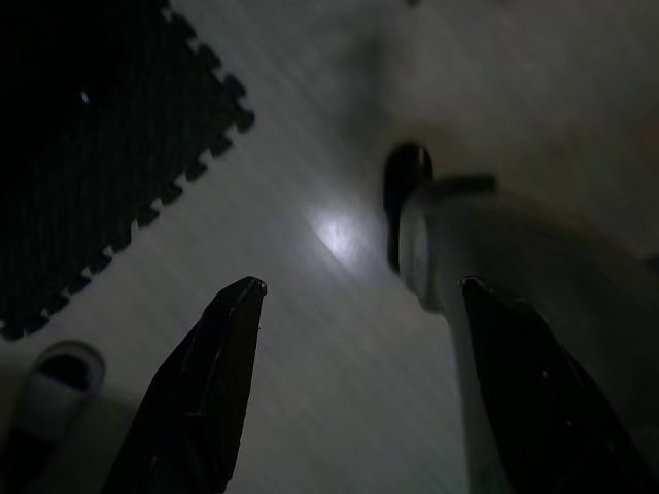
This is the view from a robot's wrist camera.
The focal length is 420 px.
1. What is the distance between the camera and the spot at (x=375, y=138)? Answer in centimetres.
60.3 cm
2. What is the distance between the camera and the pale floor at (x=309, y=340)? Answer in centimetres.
66.2 cm
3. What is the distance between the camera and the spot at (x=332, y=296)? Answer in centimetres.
65.0 cm
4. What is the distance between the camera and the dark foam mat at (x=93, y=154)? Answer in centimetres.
59.6 cm
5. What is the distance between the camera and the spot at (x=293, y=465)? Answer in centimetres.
69.7 cm
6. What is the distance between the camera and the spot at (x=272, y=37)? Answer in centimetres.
57.0 cm
